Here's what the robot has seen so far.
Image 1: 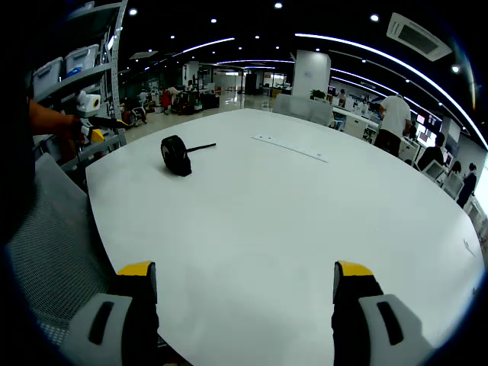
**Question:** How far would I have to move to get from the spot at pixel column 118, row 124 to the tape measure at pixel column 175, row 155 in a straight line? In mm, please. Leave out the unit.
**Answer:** 208

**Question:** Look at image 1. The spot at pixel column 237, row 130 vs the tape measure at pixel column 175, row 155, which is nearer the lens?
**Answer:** tape measure at pixel column 175, row 155

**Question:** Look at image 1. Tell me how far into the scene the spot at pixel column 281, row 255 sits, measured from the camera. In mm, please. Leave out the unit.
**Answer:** 222

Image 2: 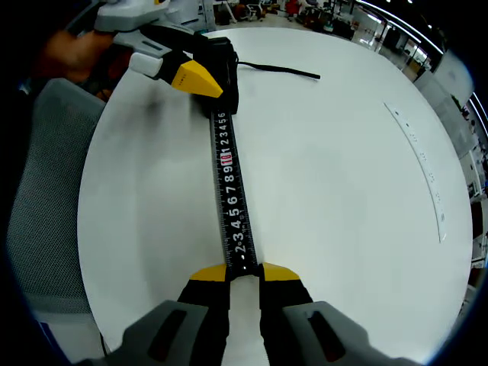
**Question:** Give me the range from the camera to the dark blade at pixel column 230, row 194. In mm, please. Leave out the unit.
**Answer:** 128

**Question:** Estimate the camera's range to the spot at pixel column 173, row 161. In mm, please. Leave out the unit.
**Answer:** 160

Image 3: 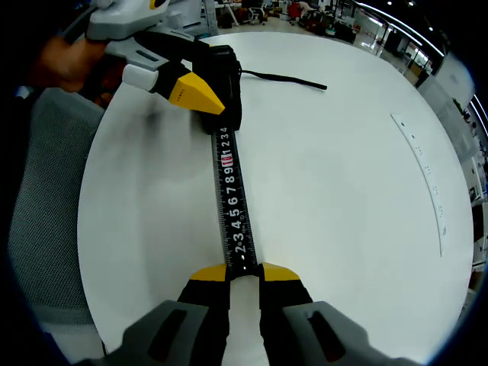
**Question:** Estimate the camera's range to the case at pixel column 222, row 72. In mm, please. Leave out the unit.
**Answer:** 118

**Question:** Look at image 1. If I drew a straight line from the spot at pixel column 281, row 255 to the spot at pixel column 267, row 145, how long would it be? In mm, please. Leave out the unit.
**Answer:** 413

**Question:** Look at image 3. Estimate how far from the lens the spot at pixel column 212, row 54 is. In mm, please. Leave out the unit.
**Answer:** 109

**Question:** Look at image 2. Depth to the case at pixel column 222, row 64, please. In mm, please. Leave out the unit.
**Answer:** 121

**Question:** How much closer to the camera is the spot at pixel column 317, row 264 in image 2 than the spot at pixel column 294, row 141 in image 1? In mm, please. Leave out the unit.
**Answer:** 482

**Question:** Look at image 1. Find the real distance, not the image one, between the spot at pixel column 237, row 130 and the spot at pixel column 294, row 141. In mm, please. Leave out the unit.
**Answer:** 259

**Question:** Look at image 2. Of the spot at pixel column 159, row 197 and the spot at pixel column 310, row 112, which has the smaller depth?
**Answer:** spot at pixel column 159, row 197

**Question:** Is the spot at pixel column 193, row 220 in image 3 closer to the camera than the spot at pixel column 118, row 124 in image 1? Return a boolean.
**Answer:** true

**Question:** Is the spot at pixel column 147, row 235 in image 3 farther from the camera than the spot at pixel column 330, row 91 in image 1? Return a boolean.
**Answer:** false

